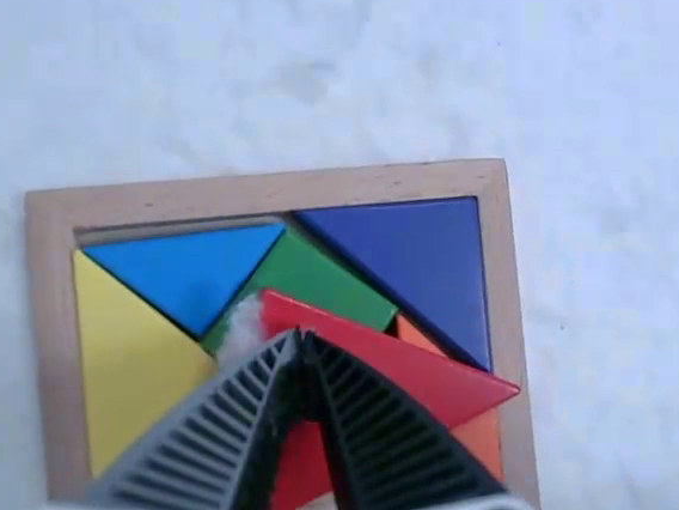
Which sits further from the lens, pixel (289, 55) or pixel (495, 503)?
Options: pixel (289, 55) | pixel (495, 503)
pixel (289, 55)
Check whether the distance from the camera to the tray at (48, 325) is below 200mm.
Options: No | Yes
Yes
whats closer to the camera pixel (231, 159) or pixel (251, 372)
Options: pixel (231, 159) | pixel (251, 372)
pixel (251, 372)
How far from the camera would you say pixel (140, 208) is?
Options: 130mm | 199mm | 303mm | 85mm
130mm
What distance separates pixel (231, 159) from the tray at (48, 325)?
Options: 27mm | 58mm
58mm
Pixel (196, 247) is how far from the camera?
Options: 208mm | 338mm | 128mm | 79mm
128mm
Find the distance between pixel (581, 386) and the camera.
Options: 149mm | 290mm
149mm
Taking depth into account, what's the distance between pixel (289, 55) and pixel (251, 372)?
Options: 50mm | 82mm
82mm
